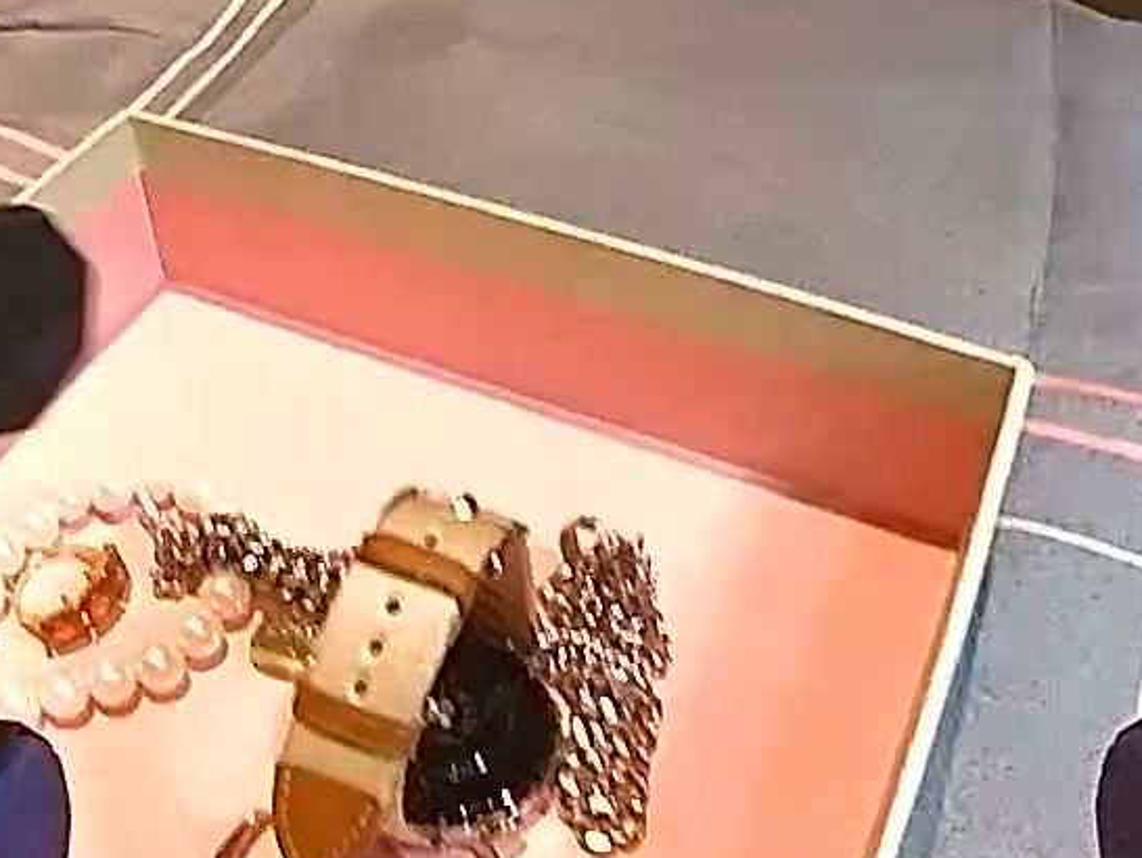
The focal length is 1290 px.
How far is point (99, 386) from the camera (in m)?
0.275
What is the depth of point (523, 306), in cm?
25.6
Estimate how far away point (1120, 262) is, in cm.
30.9
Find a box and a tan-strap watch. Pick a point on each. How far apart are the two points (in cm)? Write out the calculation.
Box: at (316, 342), depth ≈ 28.5 cm
Tan-strap watch: at (444, 570), depth ≈ 16.9 cm
Gap in the image plane ≈ 5.1 cm
Depth gap = 28.5 - 16.9 = 11.6 cm
Straight-line distance = √(gap in the image plane² + depth gap²) = √(5.1² + 11.6²) = 12.7 cm
